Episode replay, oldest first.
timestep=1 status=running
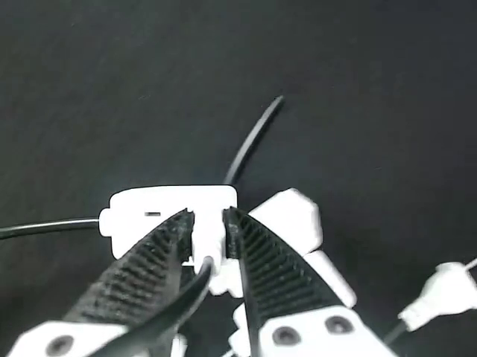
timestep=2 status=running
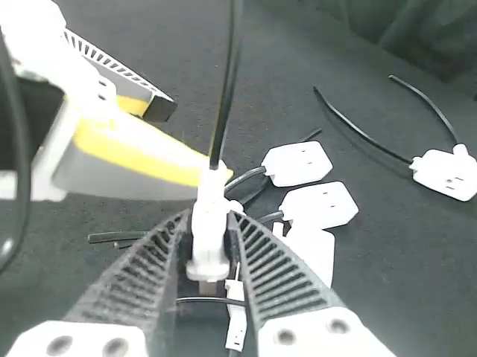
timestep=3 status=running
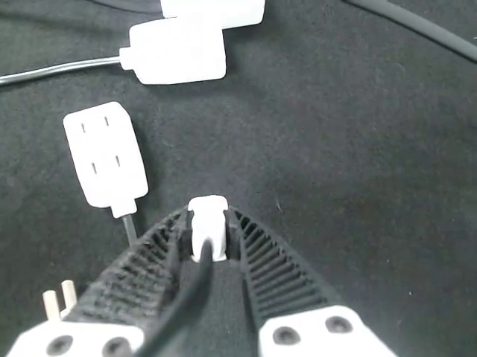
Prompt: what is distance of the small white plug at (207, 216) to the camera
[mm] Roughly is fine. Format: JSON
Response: {"value_mm": 126}

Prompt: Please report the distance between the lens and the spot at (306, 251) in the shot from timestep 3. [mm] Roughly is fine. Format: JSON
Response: {"value_mm": 177}

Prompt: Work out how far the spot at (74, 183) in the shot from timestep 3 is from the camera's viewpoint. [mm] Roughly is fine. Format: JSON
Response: {"value_mm": 182}

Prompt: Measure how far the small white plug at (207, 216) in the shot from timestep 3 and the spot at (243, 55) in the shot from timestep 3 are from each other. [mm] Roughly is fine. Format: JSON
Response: {"value_mm": 109}

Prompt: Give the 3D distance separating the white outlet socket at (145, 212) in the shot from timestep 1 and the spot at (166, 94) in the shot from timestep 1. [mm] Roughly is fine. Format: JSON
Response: {"value_mm": 82}

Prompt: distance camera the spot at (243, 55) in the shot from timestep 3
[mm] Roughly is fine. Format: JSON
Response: {"value_mm": 194}

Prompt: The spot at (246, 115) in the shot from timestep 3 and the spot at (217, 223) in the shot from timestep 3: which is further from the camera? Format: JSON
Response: {"value": "spot at (246, 115) in the shot from timestep 3"}

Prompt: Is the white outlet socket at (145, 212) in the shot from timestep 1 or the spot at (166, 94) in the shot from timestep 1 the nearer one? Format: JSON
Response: {"value": "white outlet socket at (145, 212) in the shot from timestep 1"}

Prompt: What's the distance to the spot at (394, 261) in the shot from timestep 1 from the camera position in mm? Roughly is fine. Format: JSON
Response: {"value_mm": 178}

